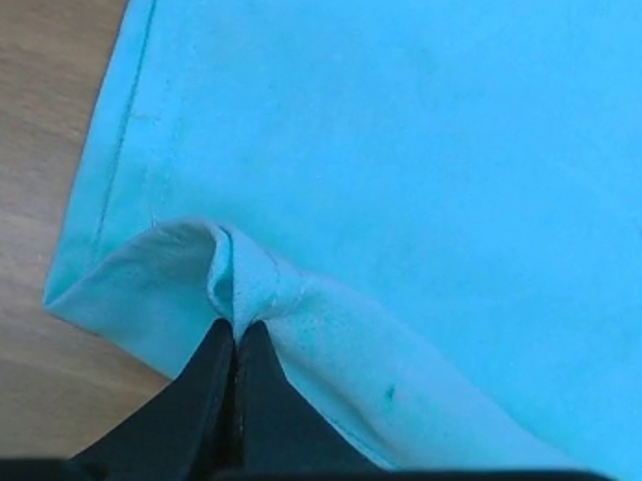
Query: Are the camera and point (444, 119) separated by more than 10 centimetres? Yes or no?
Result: Yes.
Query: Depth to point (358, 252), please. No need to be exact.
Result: Its depth is about 23 centimetres.
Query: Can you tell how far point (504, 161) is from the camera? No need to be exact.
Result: About 25 centimetres.
